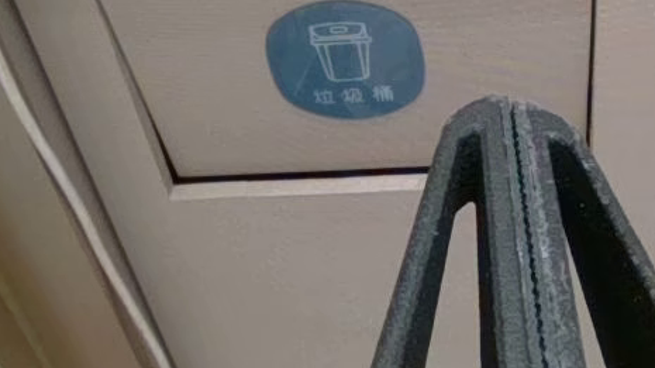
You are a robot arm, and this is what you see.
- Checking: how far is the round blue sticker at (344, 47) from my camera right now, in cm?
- ~58.1 cm
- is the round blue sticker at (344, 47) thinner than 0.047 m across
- no
